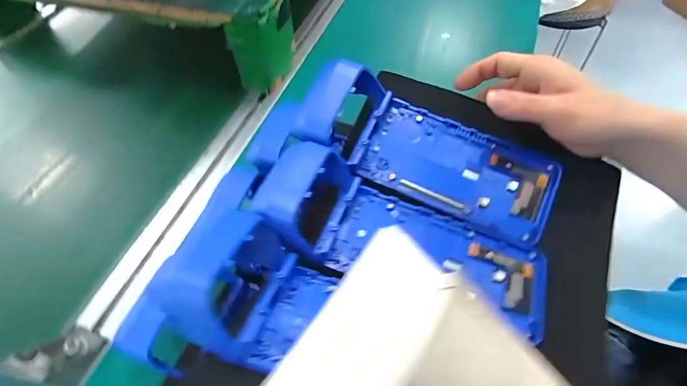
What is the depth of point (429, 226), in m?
0.249
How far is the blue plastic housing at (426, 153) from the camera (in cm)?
32.3
